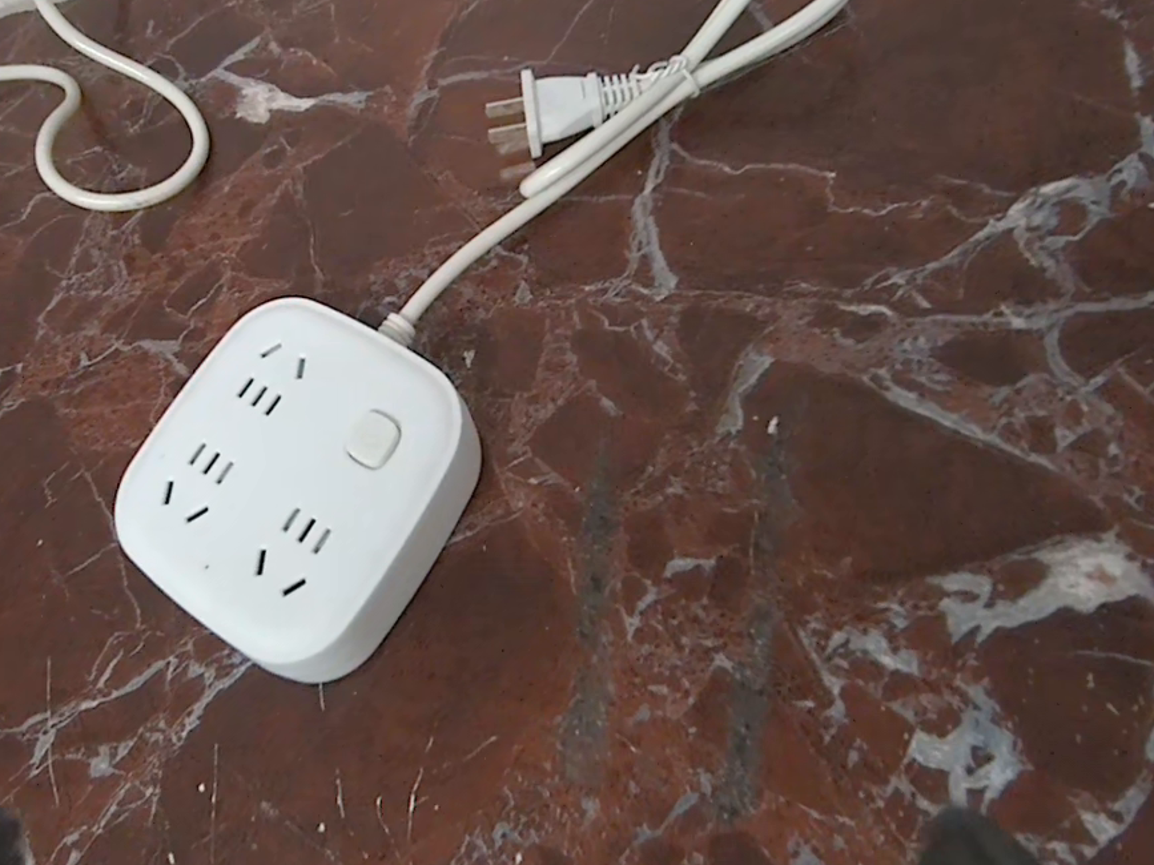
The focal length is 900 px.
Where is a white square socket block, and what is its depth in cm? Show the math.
Pixel: (302, 470)
Edge pixels: (178, 396), (425, 572)
Size in the image = √((425 - 178)² + (572 - 396)²) = 303 px
Actual size ≈ 10.1 cm
Distance from the camera = focal length × actual size / size in the image = 900 × 10.1 / 303 = 30.0 cm
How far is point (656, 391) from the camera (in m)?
0.293
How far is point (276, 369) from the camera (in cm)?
29.8
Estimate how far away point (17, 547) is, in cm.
32.7
